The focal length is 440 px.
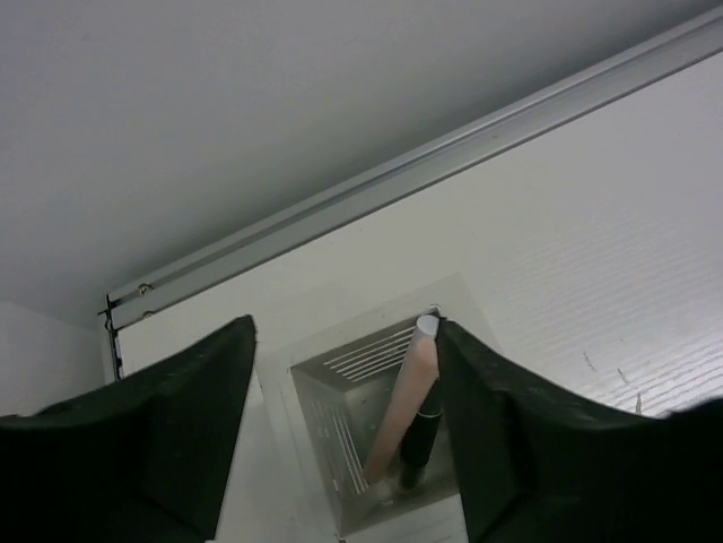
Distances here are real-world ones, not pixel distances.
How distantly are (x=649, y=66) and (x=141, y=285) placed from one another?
0.498m

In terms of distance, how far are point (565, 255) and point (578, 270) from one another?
1.5cm

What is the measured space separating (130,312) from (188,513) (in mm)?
362

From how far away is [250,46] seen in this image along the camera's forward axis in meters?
0.287

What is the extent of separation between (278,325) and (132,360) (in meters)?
0.132

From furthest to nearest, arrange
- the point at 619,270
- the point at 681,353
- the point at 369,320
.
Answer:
the point at 619,270 > the point at 681,353 > the point at 369,320

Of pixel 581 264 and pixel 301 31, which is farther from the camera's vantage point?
pixel 581 264

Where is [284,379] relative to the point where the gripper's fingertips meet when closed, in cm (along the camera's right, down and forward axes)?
(-3.1, 3.1, 5.4)

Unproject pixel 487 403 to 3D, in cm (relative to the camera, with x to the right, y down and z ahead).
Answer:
(2.4, 2.6, 8.8)

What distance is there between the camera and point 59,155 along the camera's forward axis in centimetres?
30.3

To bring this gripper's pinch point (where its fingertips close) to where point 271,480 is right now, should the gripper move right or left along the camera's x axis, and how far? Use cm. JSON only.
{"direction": "left", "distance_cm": 6.1}

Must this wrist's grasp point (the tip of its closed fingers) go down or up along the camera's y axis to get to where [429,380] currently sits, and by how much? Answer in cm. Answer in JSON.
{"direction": "down", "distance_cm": 3.1}

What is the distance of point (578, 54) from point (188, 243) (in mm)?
401

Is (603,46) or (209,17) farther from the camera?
(603,46)

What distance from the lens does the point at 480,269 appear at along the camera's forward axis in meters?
0.337

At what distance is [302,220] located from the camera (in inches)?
15.96

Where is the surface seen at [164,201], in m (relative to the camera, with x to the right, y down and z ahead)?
(-0.170, -0.059, 0.371)

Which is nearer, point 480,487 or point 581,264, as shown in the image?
point 480,487

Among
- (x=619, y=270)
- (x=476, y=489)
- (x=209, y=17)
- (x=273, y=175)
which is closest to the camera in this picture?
(x=476, y=489)

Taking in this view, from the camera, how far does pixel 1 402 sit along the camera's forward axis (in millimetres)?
367

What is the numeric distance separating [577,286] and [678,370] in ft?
0.263

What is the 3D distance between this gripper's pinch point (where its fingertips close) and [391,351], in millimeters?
86

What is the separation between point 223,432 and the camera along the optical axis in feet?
0.383

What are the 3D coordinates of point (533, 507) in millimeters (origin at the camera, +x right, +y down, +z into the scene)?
(26, 36, 67)

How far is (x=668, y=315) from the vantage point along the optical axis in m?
0.297

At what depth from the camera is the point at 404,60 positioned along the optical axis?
0.338 metres

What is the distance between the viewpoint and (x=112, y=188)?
0.341 meters
